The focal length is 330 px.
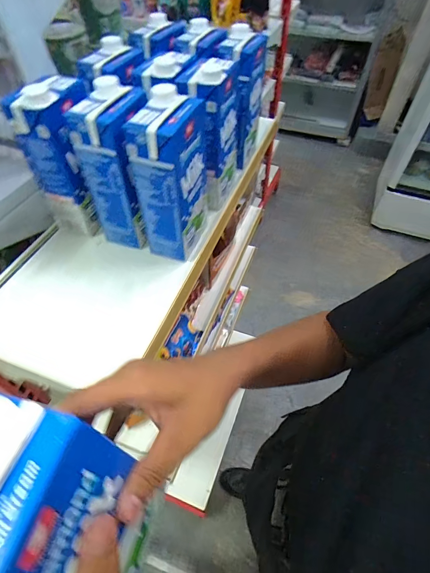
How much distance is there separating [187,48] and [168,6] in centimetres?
119.4

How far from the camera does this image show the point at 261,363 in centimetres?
29.6

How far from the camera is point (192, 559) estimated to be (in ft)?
3.986

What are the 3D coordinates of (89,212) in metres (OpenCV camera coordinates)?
(-0.189, -0.112, 0.490)

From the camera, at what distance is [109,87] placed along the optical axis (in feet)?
1.272

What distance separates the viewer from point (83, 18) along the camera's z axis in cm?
64.3

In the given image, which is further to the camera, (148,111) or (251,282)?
(251,282)

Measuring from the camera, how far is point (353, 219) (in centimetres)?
244.6

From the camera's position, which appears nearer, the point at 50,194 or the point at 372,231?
the point at 50,194

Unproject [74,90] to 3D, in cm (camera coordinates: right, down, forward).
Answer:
(-17.7, -24.5, 40.8)

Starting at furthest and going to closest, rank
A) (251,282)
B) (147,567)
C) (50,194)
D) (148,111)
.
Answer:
(251,282)
(147,567)
(50,194)
(148,111)

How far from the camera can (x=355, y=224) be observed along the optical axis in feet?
8.004

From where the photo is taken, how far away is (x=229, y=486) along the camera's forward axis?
4.414ft

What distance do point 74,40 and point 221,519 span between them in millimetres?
1584

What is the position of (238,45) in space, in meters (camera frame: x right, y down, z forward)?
(0.037, -0.377, 0.509)

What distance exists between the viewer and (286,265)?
211.4 cm

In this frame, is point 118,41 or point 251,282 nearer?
point 118,41

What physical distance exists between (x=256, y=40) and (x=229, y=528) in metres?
1.537

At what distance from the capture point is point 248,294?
1334 mm

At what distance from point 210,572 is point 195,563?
0.204 feet

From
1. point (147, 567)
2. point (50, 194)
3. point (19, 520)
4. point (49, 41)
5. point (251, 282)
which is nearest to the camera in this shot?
point (19, 520)

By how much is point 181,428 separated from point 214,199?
1.310ft

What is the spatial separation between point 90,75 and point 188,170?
213 millimetres
